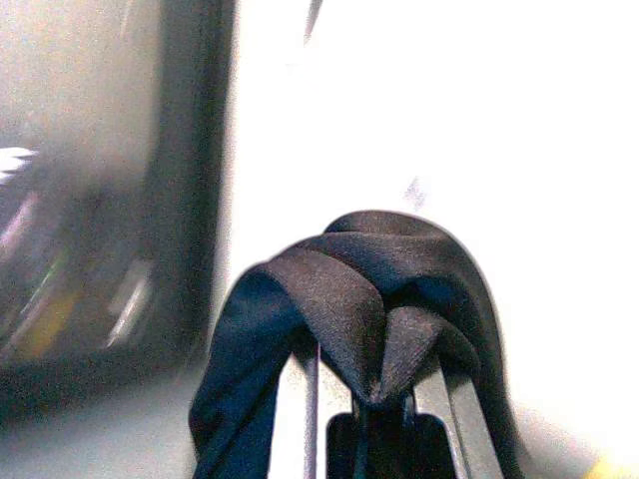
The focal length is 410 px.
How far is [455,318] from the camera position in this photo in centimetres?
9.4

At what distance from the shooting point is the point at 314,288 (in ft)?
0.269

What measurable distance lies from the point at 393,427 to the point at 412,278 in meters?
0.032

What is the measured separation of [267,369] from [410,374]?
36 mm

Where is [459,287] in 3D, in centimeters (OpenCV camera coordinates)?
(3.2, 1.2, 9.4)

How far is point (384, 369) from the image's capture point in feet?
0.234

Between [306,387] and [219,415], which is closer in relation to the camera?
[306,387]

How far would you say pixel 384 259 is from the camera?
9.6cm

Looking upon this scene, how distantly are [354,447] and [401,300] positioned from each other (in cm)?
3.4

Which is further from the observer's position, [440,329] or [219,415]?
[219,415]

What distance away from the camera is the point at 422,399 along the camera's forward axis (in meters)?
0.070

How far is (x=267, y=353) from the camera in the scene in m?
0.093

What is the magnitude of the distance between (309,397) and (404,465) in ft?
0.067

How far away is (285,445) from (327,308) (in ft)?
0.080

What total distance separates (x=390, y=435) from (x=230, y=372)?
0.173 ft

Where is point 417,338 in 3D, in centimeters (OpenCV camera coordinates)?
(1.8, 1.9, 7.5)

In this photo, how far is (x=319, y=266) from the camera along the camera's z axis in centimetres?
9.0

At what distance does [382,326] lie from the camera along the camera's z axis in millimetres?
78

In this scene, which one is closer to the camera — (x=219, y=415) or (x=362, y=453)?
(x=362, y=453)

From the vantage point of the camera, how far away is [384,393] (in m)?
0.068

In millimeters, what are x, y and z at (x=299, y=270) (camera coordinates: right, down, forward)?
(-5, 8, 89)
